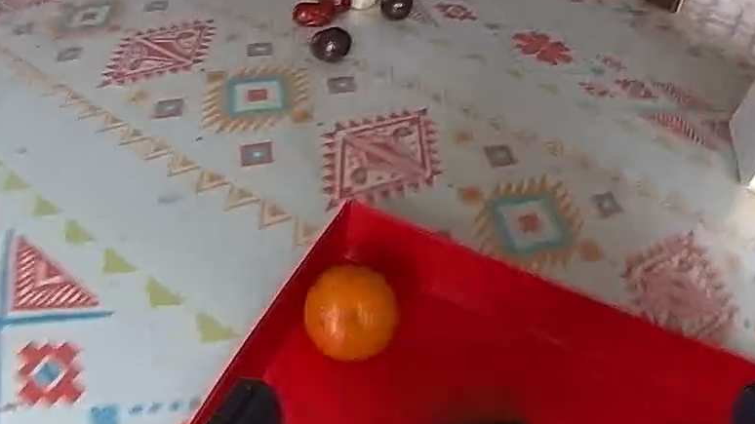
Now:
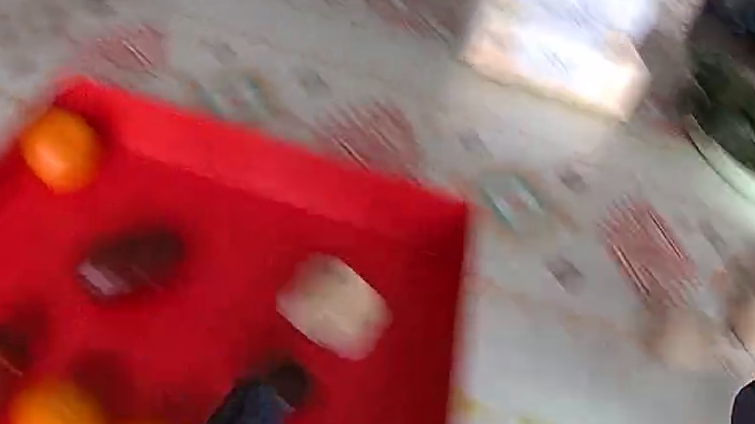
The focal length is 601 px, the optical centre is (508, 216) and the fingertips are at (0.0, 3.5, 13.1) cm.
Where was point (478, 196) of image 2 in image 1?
out of view
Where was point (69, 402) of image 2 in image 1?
out of view
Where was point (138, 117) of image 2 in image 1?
[446, 263]
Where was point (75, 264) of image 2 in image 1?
out of view
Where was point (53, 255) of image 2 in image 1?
out of view
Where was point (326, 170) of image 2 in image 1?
[685, 348]
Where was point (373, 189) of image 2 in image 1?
[741, 375]
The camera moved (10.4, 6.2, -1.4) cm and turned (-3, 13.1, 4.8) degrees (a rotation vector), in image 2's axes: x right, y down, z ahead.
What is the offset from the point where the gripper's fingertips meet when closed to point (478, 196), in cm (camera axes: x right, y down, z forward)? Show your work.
In image 1: out of view, so can't triangulate
Depth by eye ≈ 35.6 cm
Right of the camera = (x − centre x) × depth ÷ focal length = (478 − 508) × 35.6 ÷ 601 = -1.8 cm
Down from the camera = (y − centre y) × depth ÷ focal length = (196 − 216) × 35.6 ÷ 601 = -1.2 cm
Offset = (right, down, depth) − fingertips = (-1.8, -1.2, 35.6) − (0.0, 3.5, 13.1) = (-1.8, -4.7, 22.5) cm
Is that point where the fingertips would close? no
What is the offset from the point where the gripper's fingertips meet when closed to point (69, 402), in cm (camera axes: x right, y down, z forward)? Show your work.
In image 1: out of view, so can't triangulate
Depth by eye ≈ 15.3 cm
Right of the camera ≈ -14.5 cm
Down from the camera ≈ 6.1 cm
Offset = (right, down, depth) − fingertips = (-14.5, 6.1, 15.3) − (0.0, 3.5, 13.1) = (-14.5, 2.6, 2.2) cm
Is that point where the fingertips would close? no
